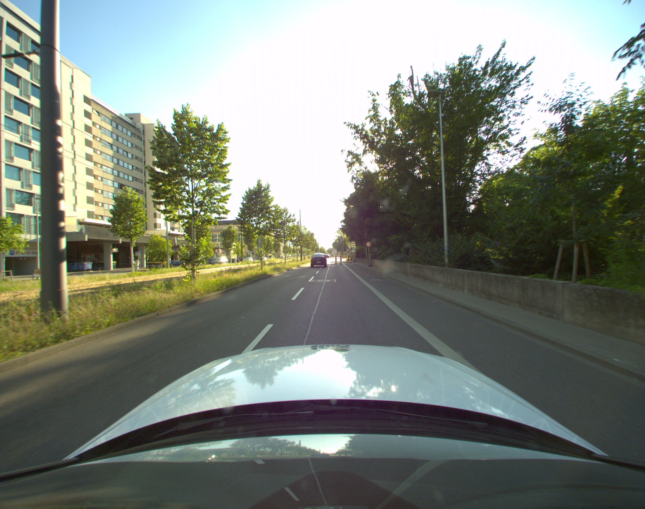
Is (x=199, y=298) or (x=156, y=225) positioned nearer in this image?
(x=199, y=298)

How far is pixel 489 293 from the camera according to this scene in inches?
279

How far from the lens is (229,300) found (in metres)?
8.22

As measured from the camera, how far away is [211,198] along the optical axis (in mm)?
10142

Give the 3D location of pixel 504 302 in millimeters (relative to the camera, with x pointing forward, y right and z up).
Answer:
(6490, 4757, -1310)

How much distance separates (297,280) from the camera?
14.6m

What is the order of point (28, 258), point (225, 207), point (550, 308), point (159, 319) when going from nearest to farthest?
point (550, 308) → point (159, 319) → point (225, 207) → point (28, 258)

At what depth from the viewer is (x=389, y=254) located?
2285 cm

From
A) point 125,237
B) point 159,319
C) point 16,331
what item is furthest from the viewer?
point 125,237

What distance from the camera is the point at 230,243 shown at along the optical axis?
40.5 meters

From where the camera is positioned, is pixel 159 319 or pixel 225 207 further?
pixel 225 207

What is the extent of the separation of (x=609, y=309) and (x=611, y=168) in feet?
10.9

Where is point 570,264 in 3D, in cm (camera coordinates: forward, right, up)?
(806, 814, -38)

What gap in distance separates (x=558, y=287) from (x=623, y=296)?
1081 mm

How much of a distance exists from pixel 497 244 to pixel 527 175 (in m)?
3.47

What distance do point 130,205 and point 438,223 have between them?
23.1 m

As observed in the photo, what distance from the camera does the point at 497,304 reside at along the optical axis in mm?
6473

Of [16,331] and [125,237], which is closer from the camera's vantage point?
[16,331]

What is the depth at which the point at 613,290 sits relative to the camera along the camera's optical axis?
3.94 m

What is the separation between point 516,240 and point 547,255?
3.22 feet

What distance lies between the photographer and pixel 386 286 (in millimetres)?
11621

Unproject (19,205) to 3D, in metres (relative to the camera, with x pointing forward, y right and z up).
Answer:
(29.16, -37.15, 5.62)

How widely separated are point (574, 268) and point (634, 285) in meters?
5.73
